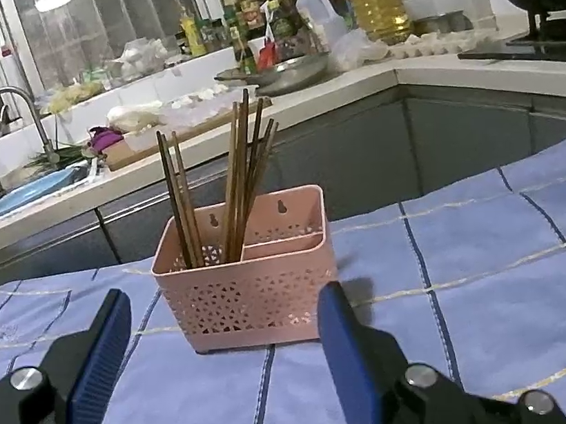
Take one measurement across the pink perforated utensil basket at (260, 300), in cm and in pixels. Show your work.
Physical size ≈ 16.2 cm
Edge pixels: (161, 290), (334, 257)
Apparent size = √((334 − 161)² + (290 − 257)²) = 176 px
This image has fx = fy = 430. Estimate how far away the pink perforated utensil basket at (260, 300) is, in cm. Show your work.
Distance from the camera = focal length × physical size ÷ apparent size = 430 × 16.2 ÷ 176 = 39.6 cm
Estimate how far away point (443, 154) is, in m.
0.90
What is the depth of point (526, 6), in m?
0.68
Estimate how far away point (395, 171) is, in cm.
100.3
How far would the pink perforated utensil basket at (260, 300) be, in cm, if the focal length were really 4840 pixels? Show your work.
Distance from the camera = focal length × physical size ÷ apparent size = 4840 × 16.2 ÷ 176 = 445.5 cm
